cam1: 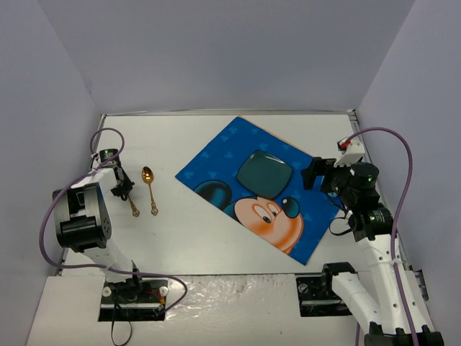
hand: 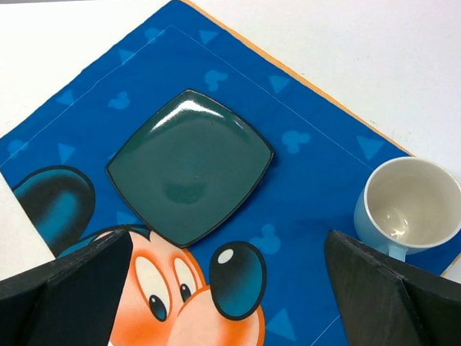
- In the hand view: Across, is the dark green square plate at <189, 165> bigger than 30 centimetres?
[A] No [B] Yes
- [A]
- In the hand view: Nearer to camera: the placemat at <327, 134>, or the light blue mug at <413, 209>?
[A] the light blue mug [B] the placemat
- [A]
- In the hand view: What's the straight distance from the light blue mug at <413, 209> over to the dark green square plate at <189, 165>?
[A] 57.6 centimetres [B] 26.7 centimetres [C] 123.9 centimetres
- [B]
